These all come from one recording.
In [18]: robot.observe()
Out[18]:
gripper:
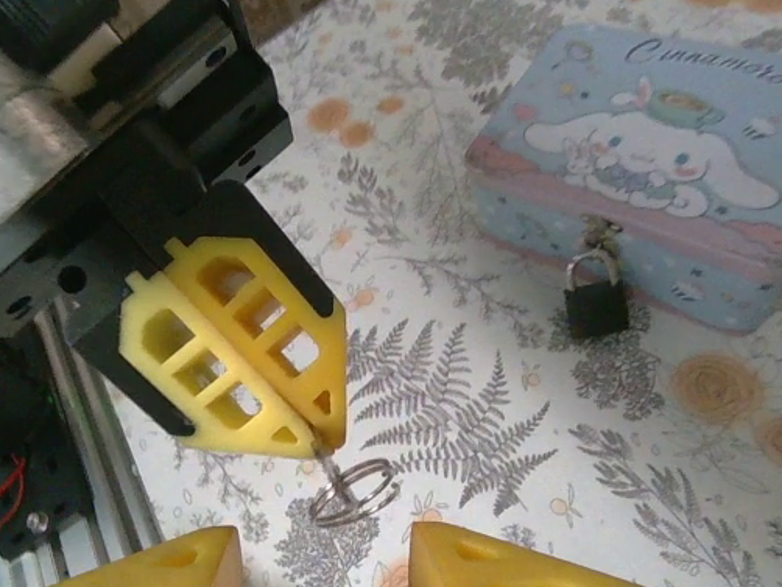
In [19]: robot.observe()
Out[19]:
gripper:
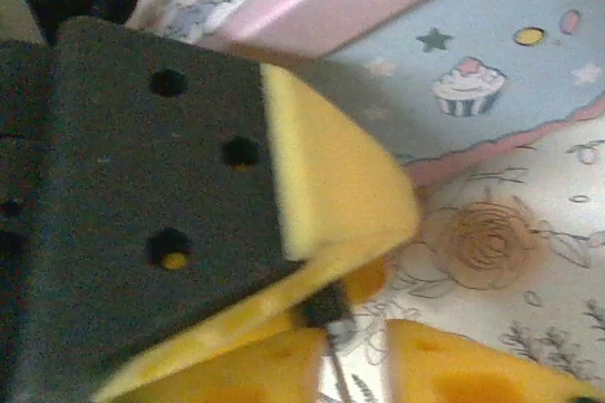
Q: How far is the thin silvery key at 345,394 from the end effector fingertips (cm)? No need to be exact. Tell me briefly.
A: Approximately 6 cm.
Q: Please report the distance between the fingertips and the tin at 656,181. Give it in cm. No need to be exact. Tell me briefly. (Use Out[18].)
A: Approximately 30 cm.
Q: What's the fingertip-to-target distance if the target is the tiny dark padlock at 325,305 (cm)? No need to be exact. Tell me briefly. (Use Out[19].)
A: Around 1 cm to the tiny dark padlock at 325,305.
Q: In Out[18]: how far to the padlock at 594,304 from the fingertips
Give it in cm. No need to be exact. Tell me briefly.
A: 29 cm.
